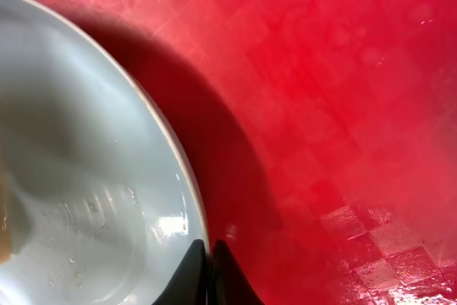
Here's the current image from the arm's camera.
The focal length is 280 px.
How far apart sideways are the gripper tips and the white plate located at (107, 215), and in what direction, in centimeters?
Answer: From here, 4.4 centimeters to the left.
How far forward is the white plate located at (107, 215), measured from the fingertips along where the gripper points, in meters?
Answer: About 0.023 meters, forward only.
